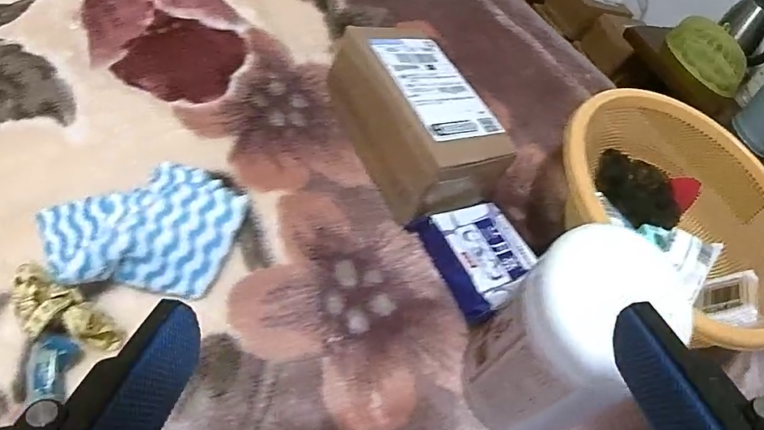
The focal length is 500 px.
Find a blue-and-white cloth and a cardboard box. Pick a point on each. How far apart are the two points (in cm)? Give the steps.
Blue-and-white cloth: pixel (163, 236), depth ~ 29.2 cm
Cardboard box: pixel (434, 148), depth ~ 36.8 cm
Gap across the image ~ 18.6 cm
Depth gap = 36.8 - 29.2 = 7.6 cm
Distance = sqrt(gap across the image**2 + depth gap**2) = sqrt(18.6**2 + 7.6**2) = 20.1 cm
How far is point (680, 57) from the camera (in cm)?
110.2
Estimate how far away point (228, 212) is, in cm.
33.2
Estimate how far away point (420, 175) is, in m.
0.376
